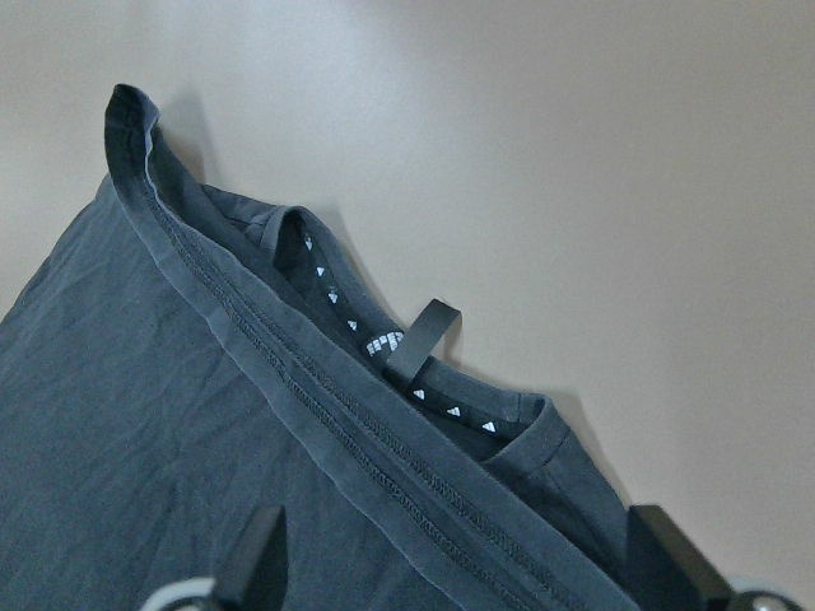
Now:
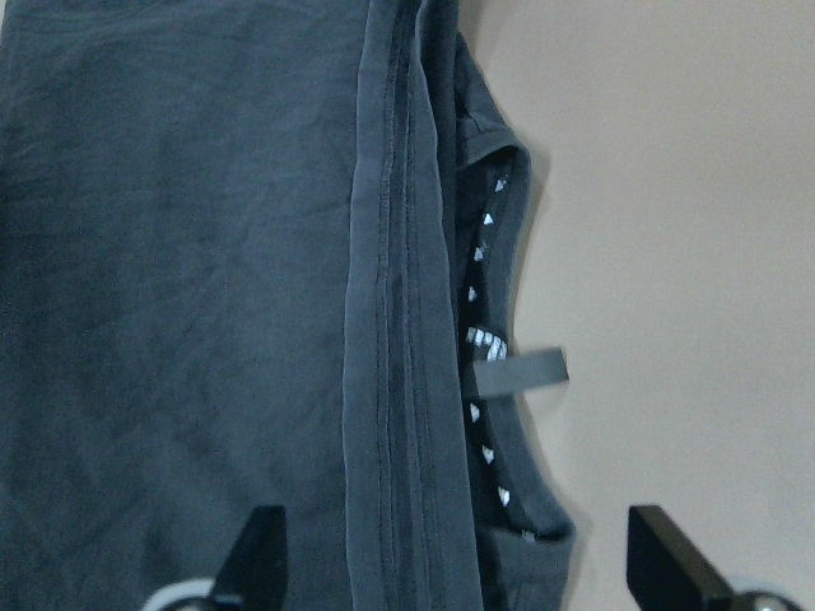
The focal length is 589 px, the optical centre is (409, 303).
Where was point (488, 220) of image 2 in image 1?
moved
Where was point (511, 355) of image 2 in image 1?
moved
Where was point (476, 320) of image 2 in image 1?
moved
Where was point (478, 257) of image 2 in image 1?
moved
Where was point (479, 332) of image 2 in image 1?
moved
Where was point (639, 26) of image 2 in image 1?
out of view
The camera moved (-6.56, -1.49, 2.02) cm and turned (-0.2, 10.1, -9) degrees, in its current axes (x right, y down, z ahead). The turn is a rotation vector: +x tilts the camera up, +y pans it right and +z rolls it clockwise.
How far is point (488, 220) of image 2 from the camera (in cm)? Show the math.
In image 1: it moved, so can't triangulate
Estimated depth ≈ 30.4 cm
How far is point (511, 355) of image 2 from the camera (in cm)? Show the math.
In image 1: it moved, so can't triangulate
Estimated depth ≈ 28.0 cm
